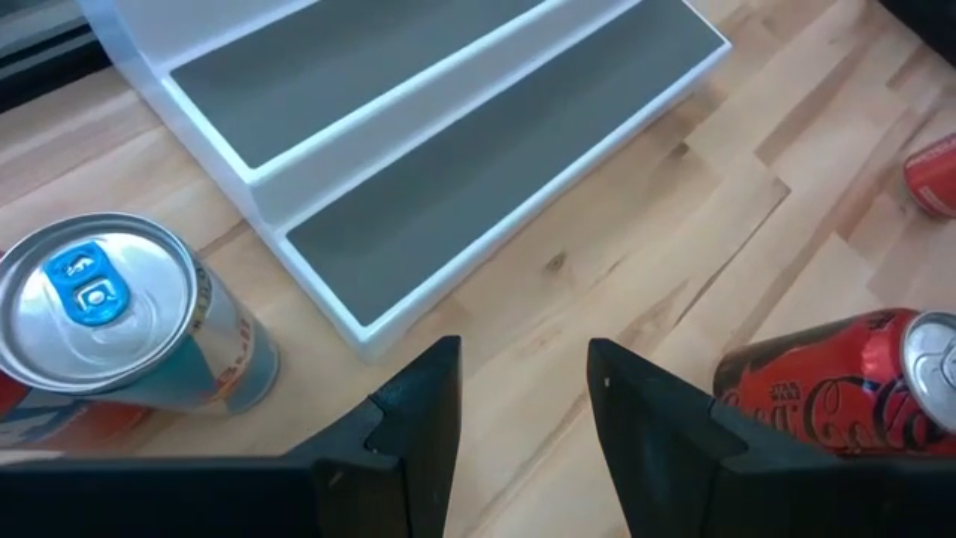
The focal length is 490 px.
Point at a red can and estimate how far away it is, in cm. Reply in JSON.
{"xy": [931, 163], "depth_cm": 38.2}
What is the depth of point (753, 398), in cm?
26.9
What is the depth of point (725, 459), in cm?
5.8
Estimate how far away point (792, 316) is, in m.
0.34
